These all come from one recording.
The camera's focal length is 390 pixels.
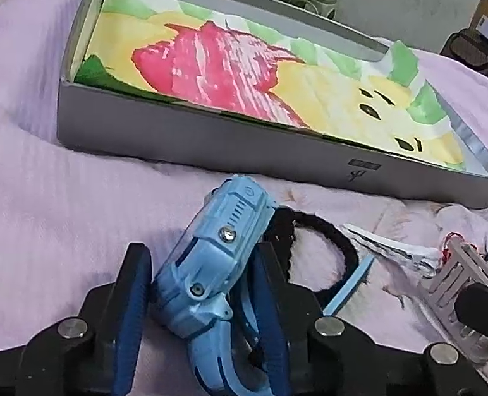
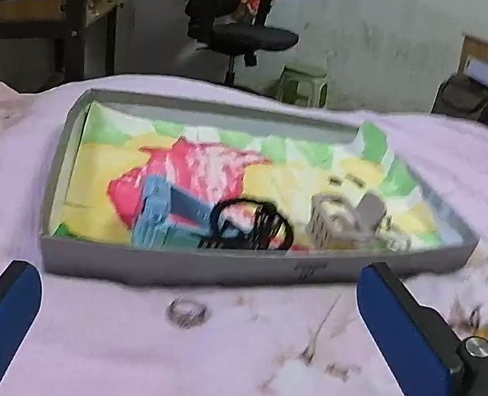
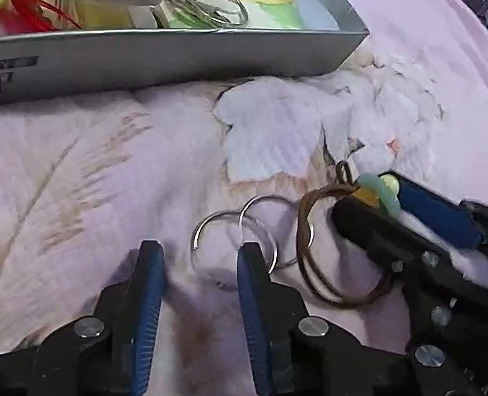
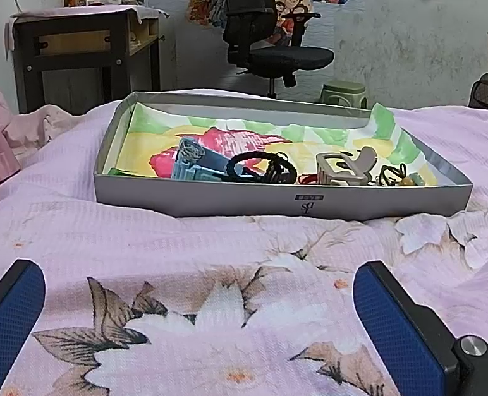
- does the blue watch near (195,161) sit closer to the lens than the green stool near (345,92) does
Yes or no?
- Yes.
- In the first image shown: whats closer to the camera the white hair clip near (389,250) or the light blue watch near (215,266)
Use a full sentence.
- In the comparison between the white hair clip near (389,250) and the light blue watch near (215,266), the closer to the camera is the light blue watch.
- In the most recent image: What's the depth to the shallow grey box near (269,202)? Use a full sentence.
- The photo places the shallow grey box near (269,202) at a depth of 299 millimeters.
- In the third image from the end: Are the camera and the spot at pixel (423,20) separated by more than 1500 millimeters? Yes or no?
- Yes.
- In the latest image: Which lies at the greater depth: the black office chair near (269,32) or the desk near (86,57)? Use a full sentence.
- Comparing how far the black office chair near (269,32) and the desk near (86,57) are from the camera, the farther is the black office chair.
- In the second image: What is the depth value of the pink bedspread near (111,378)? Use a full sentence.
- By my estimate, the pink bedspread near (111,378) is 151 millimeters from the camera.
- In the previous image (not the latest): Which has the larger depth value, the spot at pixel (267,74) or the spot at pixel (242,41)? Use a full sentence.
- Comparing the spot at pixel (242,41) and the spot at pixel (267,74), the more distant object is the spot at pixel (267,74).
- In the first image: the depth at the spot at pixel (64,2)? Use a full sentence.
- In camera coordinates, the spot at pixel (64,2) has a depth of 291 millimeters.
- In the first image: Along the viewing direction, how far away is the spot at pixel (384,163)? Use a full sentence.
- The estimated depth of the spot at pixel (384,163) from the camera is 218 millimeters.
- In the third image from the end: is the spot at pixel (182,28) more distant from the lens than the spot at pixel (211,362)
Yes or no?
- Yes.
